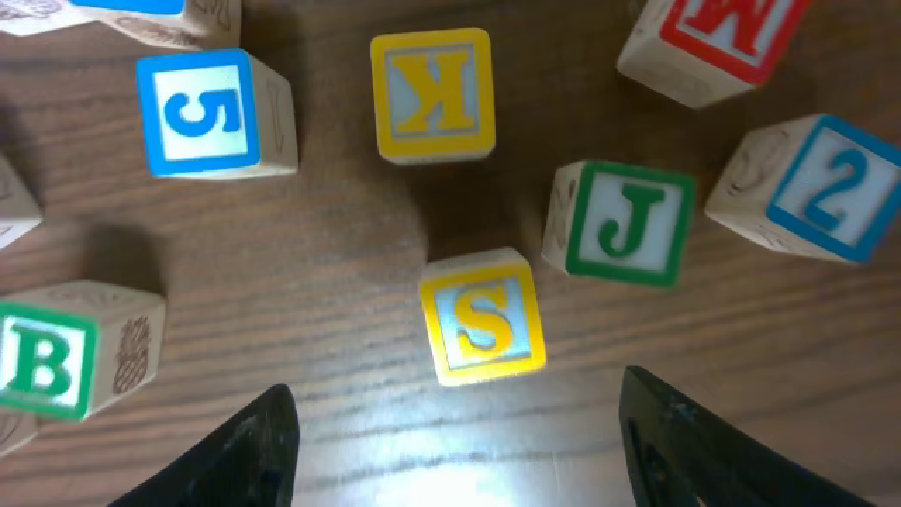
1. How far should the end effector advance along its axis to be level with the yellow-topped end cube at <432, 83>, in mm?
approximately 50 mm
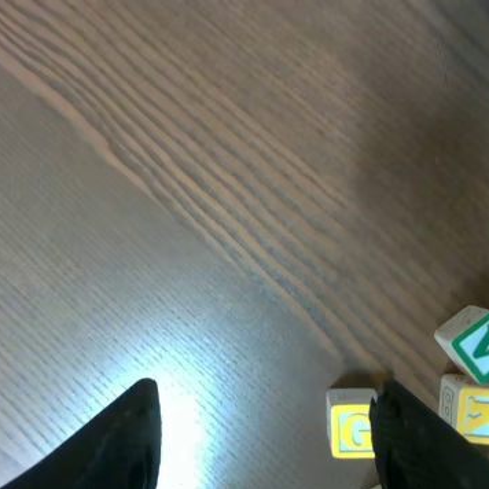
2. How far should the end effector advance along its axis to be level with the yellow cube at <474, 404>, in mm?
approximately 112 mm
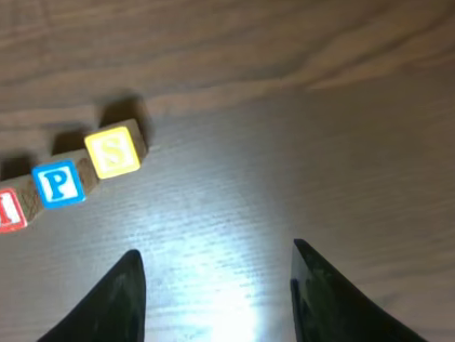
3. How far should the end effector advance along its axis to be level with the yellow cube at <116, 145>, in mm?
approximately 137 mm
